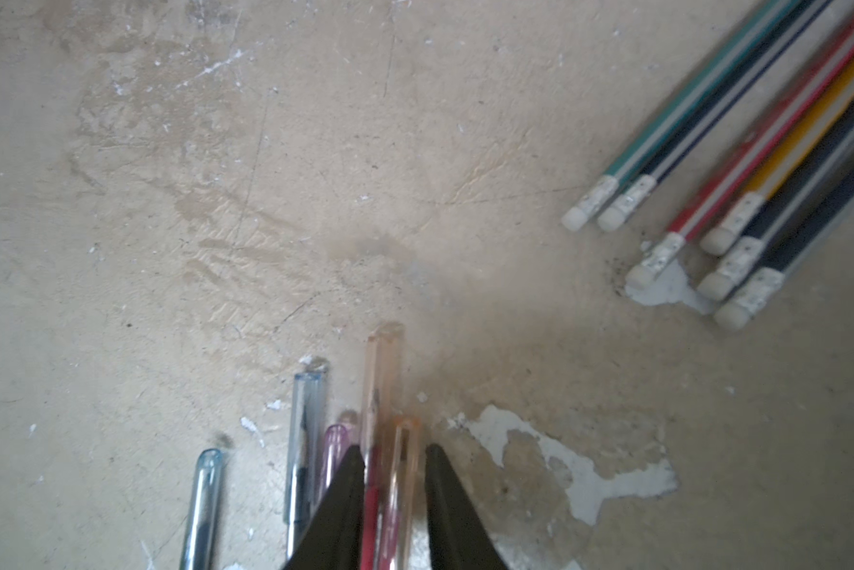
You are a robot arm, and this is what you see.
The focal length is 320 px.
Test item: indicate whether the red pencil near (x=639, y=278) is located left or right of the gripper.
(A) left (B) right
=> (B) right
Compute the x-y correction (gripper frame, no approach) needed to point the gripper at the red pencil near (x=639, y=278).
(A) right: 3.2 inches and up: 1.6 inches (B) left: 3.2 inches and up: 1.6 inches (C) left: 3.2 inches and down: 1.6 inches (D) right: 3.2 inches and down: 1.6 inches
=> (A) right: 3.2 inches and up: 1.6 inches
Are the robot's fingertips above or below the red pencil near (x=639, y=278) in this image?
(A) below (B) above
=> (A) below
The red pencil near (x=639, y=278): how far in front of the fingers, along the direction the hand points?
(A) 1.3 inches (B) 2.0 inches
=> (A) 1.3 inches
